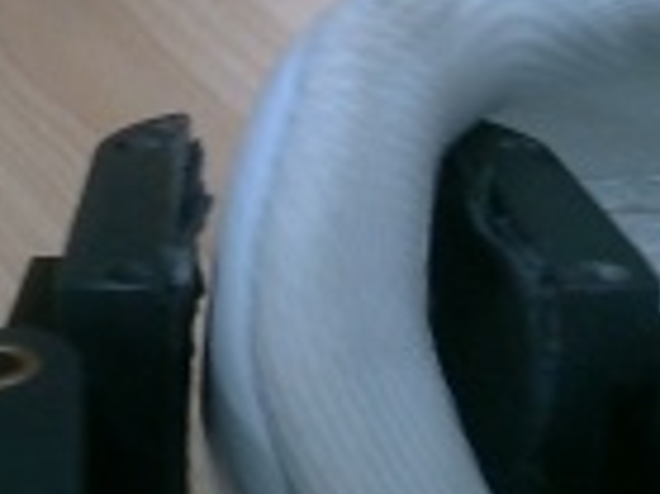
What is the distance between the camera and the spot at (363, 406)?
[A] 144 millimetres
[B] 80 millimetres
B
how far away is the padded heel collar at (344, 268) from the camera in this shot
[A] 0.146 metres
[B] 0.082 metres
B
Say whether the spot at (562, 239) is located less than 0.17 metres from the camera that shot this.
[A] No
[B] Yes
B
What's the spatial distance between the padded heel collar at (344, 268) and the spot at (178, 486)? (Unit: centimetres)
2.1 centimetres
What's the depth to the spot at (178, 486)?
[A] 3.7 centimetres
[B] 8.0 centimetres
B
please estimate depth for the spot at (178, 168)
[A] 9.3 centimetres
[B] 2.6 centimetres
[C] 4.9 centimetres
A
